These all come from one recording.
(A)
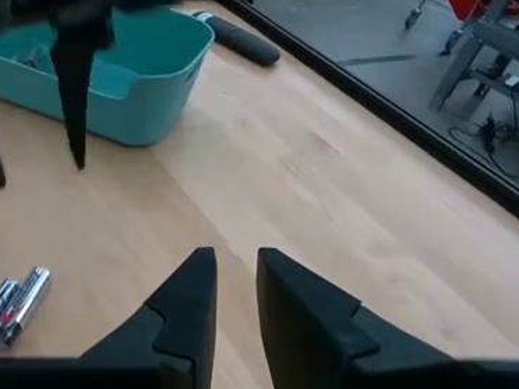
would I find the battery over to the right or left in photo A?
Left
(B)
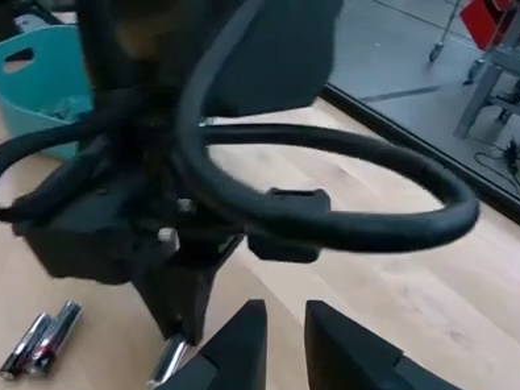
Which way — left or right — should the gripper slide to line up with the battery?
Left
